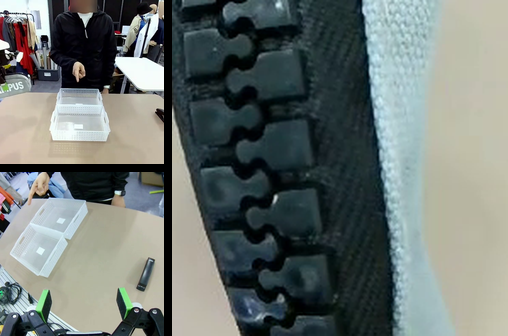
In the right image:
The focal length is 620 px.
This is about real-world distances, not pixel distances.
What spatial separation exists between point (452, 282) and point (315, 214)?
0.364 meters

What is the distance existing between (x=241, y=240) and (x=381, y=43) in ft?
0.098

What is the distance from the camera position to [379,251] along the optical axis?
7.8 cm

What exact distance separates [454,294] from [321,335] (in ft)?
1.187

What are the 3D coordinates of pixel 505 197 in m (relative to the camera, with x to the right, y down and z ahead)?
(0.111, 0.020, 0.402)

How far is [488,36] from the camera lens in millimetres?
372

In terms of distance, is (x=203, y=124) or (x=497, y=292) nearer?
(x=203, y=124)

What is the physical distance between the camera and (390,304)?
0.263 ft

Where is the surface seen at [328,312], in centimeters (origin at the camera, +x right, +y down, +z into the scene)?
(-0.1, 1.8, 7.5)

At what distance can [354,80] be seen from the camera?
0.072 m

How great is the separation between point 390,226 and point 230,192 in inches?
0.81

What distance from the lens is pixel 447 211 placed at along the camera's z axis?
40.4 cm

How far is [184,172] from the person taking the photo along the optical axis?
39.2 centimetres

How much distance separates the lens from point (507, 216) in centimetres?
40.6

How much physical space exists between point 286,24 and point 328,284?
3.1 cm

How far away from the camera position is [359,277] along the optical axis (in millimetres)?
76

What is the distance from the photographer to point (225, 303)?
1.376ft

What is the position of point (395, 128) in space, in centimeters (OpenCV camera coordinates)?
(0.7, -0.5, 8.0)
